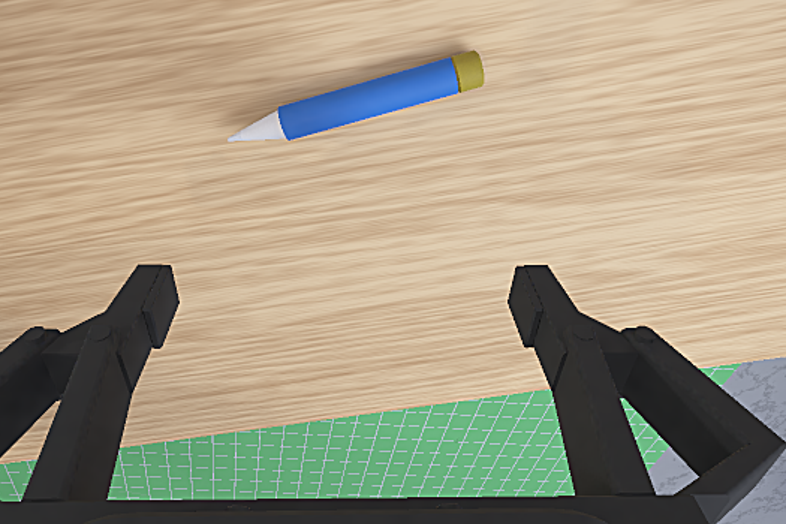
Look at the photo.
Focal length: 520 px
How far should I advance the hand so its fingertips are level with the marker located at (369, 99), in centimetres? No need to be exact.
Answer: 7 centimetres ahead.
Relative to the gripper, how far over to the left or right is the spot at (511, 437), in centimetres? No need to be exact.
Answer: It comes to 11 centimetres right.
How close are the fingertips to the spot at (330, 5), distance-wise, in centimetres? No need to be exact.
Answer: I estimate 10 centimetres.
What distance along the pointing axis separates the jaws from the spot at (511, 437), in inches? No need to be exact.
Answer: Approx. 4 inches.
